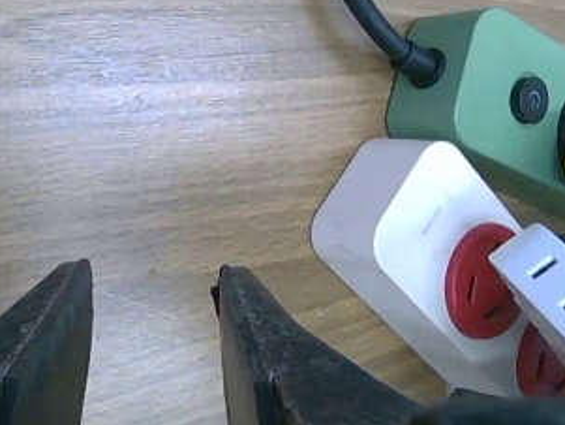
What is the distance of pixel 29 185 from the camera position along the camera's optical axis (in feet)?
0.60

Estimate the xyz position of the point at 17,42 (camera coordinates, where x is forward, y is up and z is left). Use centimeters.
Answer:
(17.7, 4.3, 6.7)

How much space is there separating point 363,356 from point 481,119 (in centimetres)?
8.6

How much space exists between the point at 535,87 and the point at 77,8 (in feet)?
0.48

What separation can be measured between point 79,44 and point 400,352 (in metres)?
0.15

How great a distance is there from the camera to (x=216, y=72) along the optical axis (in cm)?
21.1

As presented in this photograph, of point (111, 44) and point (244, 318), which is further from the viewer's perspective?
point (111, 44)

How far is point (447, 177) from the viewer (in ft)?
0.74

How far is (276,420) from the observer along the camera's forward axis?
3.04 inches

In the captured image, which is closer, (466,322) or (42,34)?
(42,34)

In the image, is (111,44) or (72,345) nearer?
(72,345)

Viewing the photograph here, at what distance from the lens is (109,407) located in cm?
20.0

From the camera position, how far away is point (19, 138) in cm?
17.9

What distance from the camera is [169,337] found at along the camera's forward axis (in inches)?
8.23

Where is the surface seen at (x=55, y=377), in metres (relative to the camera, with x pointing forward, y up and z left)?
(0.109, -0.025, 0.035)

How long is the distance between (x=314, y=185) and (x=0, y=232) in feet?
0.33

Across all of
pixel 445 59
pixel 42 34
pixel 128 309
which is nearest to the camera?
pixel 42 34

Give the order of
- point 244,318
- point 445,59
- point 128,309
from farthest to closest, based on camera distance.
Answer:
point 445,59
point 128,309
point 244,318

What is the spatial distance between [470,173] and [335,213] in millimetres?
42

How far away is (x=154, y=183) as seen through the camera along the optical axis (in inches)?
7.96

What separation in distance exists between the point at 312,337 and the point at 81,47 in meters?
0.12

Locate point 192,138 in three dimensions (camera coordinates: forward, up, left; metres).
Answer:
(0.208, 0.021, 0.026)

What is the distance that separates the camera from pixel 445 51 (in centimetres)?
23.4
